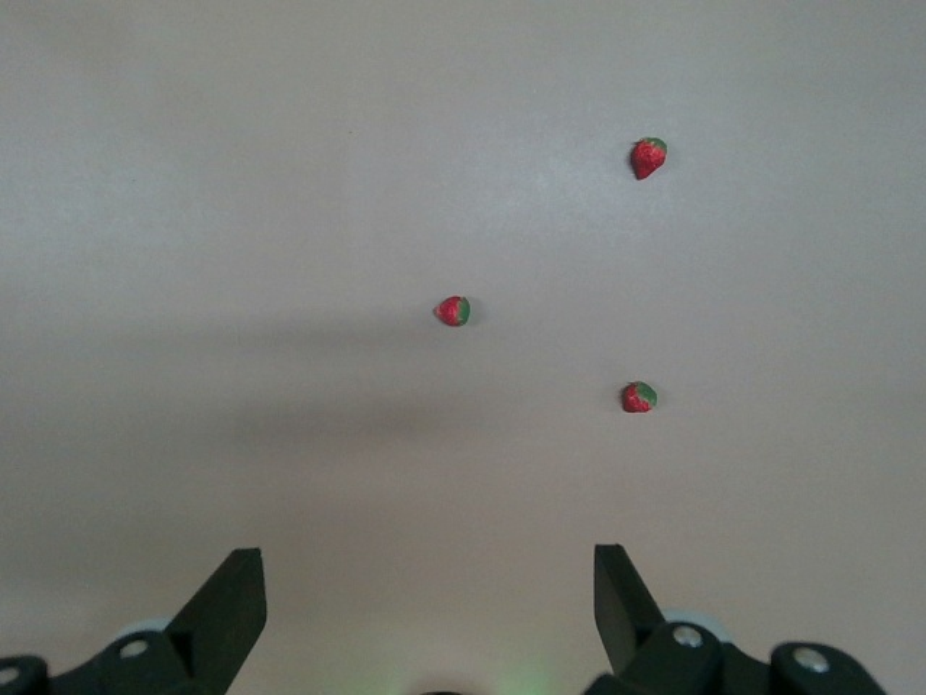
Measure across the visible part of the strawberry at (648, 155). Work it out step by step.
Physical size: about 3.6 cm
Edges: (648, 138), (648, 175)
Size in pixels = 175 - 138 = 37 px
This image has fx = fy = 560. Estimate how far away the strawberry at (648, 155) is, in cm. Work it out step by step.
Distance from the camera = focal length * physical size / size in pixels = 560 * 3.6 / 37 = 54.5 cm
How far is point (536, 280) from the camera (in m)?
0.595
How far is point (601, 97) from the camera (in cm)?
55.4
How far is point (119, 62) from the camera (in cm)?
56.1
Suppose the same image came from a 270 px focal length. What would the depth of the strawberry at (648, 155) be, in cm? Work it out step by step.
Distance from the camera = focal length * physical size / size in pixels = 270 * 3.6 / 37 = 26.3 cm
